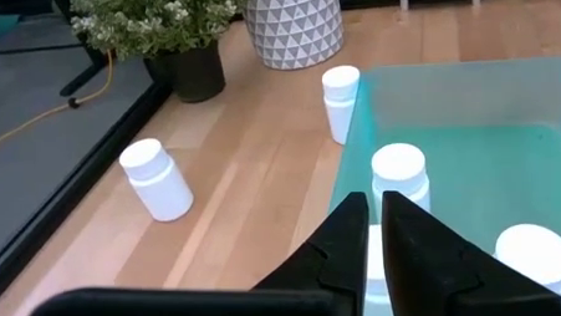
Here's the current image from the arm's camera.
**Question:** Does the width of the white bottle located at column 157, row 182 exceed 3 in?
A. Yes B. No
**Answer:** B

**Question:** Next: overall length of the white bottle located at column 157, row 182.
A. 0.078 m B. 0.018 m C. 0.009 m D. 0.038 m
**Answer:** A

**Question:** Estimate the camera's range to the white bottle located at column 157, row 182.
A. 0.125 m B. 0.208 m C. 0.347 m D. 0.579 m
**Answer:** C

